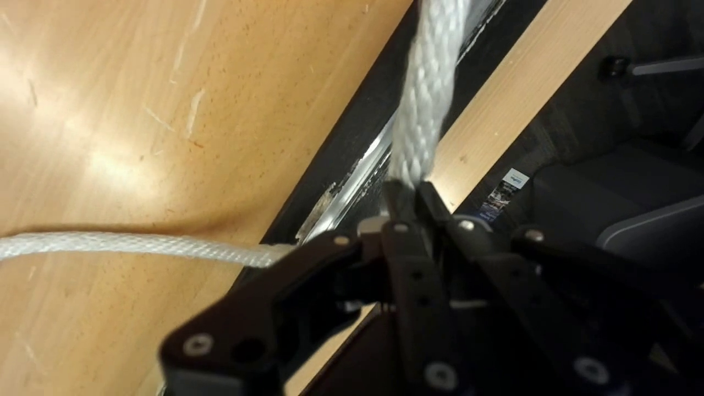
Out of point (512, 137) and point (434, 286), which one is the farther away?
point (512, 137)
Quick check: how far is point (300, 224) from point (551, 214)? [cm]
124.9 cm
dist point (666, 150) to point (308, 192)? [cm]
140.1 cm
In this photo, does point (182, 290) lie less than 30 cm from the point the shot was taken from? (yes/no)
no
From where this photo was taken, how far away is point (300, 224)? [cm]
30.1 cm
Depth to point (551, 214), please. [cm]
133.7 cm
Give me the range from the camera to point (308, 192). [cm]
29.1 cm
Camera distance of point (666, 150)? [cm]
125.7 cm
